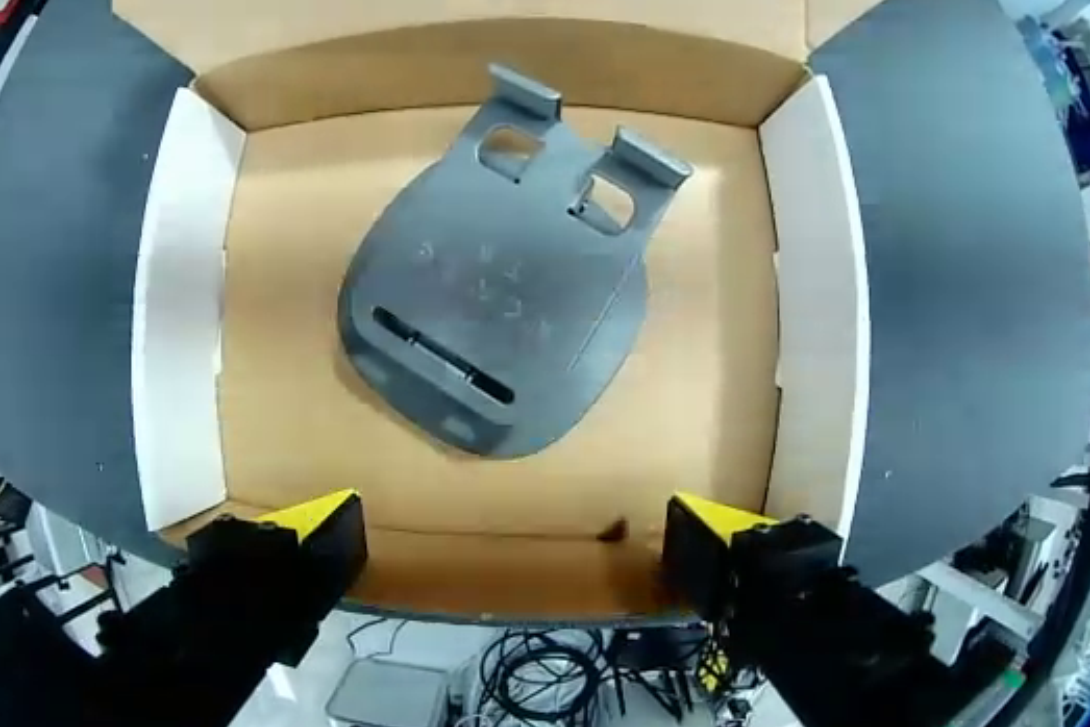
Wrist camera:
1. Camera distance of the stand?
105 millimetres
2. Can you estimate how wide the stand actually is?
73 millimetres
